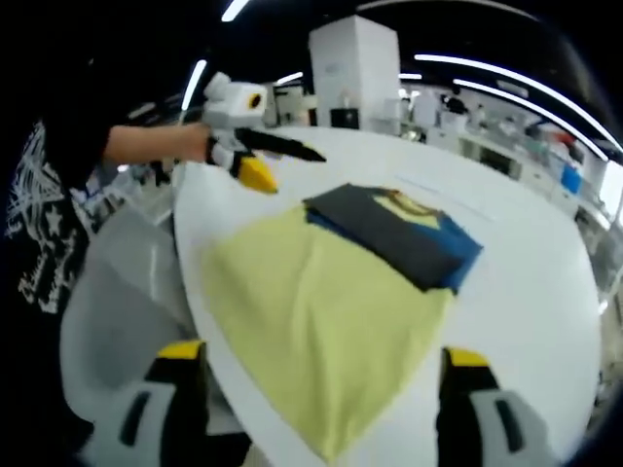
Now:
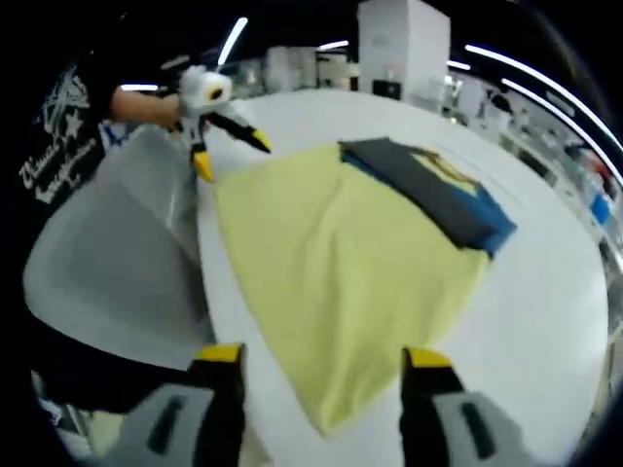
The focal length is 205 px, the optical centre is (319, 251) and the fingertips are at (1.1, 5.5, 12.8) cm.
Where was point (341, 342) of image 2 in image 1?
[329, 392]
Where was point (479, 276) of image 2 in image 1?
[445, 314]
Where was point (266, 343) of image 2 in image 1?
[267, 399]
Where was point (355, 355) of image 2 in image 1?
[343, 398]
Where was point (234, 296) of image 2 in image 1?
[231, 360]
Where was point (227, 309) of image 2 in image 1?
[228, 374]
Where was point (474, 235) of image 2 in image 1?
[438, 274]
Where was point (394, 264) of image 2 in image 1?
[364, 322]
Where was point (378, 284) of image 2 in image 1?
[352, 343]
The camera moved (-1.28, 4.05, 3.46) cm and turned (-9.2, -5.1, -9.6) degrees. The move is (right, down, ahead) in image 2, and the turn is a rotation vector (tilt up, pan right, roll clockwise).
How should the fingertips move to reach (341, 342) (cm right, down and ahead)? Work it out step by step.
Match in image 1: (329, 392)
Lens distortion: too large to triangulate
Depth by eye ≈ 13.7 cm
Right of the camera ≈ 1.6 cm
Down from the camera ≈ 6.6 cm
From the fingertips = (right, down, depth) − fingertips = (1.6, 6.6, 13.7) − (1.1, 5.5, 12.8) = (0.5, 1.1, 0.9) cm
Between the fingers? maybe
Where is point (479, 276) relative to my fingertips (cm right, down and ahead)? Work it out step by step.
Match in image 1: (445, 314)
Lens distortion: too large to triangulate
Depth by eye ≈ 16.4 cm
Right of the camera ≈ 16.7 cm
Down from the camera ≈ 2.7 cm
From the fingertips = (right, down, depth) − fingertips = (16.7, 2.7, 16.4) − (1.1, 5.5, 12.8) = (15.6, -2.8, 3.6) cm
Between the fingers? no
